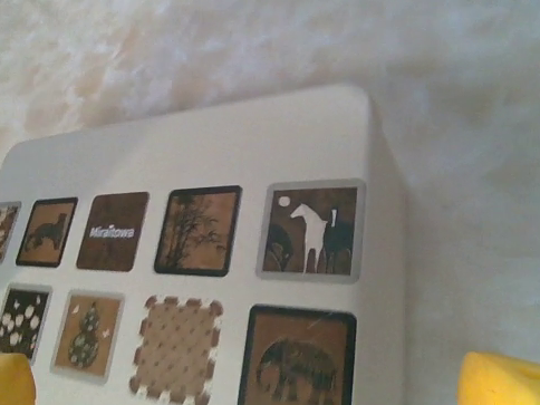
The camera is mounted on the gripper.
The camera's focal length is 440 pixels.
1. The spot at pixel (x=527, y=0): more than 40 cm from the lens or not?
No.
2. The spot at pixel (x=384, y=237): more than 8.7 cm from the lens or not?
Yes.
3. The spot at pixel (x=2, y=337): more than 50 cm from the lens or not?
No.
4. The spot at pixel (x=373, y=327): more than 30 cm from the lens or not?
No.
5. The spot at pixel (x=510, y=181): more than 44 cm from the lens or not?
No.
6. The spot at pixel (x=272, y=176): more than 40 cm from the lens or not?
No.
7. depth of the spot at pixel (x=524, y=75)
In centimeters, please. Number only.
24
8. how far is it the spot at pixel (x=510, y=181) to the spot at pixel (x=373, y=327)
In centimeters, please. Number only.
12
